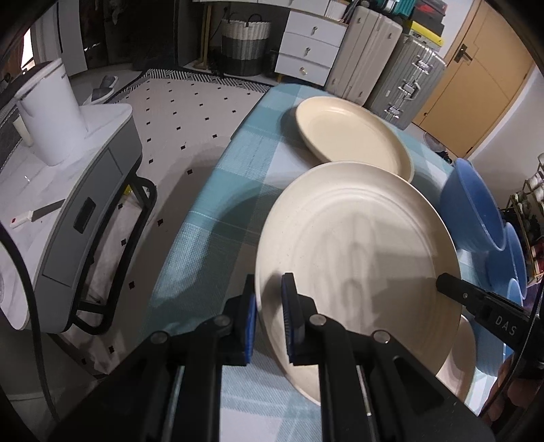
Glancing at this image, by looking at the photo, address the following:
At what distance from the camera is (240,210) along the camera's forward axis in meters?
0.199

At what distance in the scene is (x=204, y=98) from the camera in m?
0.974

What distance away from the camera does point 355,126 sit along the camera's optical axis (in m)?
0.299

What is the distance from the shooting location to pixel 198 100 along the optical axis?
0.958 m

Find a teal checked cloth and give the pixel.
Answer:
(217,217)

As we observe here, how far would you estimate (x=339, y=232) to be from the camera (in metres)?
0.155

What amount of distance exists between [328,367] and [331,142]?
277 millimetres

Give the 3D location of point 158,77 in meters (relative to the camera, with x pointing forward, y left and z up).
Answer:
(1.058, 0.807, 1.068)

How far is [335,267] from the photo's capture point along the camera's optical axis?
0.480ft

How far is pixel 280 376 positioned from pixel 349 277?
9.9 cm

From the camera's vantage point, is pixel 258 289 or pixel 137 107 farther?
pixel 137 107

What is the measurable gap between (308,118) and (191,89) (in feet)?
3.717

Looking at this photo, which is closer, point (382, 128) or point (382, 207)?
point (382, 207)

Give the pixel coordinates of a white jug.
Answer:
[50,115]

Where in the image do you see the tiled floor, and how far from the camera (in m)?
[189, 113], 0.896 m

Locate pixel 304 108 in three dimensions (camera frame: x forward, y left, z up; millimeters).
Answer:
(265, -50, 169)

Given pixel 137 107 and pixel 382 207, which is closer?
pixel 382 207

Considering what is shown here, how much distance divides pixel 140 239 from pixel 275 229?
2.044ft

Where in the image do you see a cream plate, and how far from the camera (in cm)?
[357, 258], 15.4 cm

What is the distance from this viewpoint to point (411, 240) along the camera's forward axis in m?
0.159

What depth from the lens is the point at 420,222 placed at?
0.158 metres
